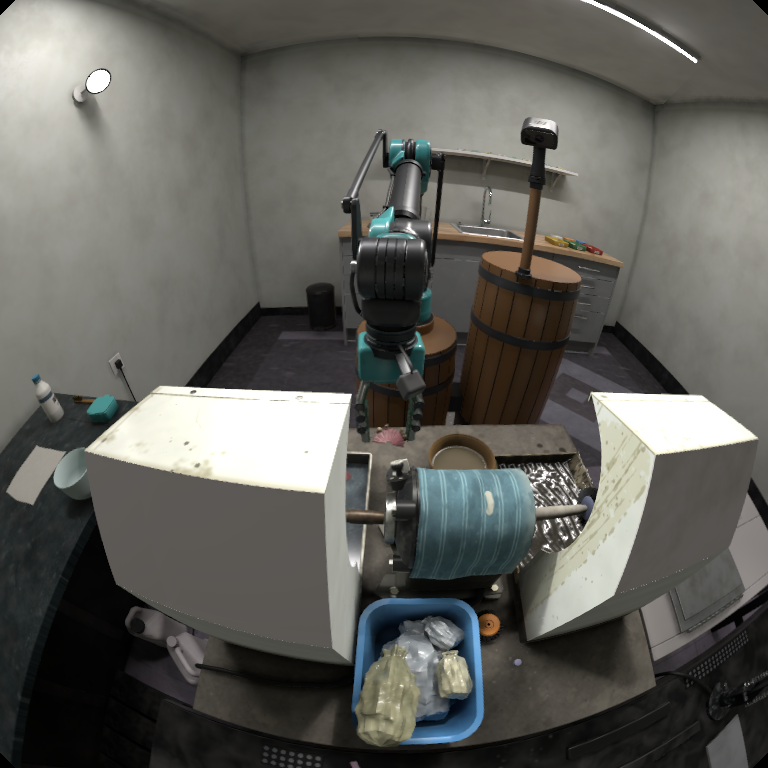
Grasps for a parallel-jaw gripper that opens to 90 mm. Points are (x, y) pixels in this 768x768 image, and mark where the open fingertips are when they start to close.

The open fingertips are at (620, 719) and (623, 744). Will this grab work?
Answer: Yes

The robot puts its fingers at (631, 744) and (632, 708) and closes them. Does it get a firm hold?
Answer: Yes

